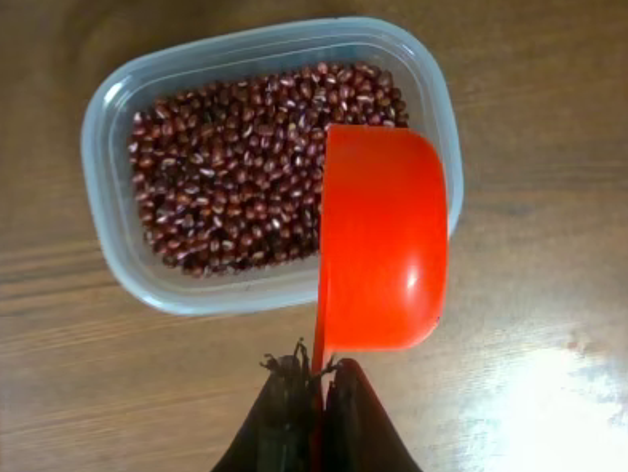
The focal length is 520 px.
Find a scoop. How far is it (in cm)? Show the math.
Pixel: (385, 205)
Edges: (377, 350), (390, 128)
Size in pixels = sqrt((390 - 377)^2 + (350 - 128)^2) = 222 px
Actual size ≈ 5.1 cm
Distance from the camera = focal length * actual size / size in pixels = 520 * 5.1 / 222 = 11.9 cm
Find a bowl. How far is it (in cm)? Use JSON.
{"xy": [278, 48], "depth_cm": 22.7}
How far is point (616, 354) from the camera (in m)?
0.306
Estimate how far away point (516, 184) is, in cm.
30.1
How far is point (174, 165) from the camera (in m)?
0.245
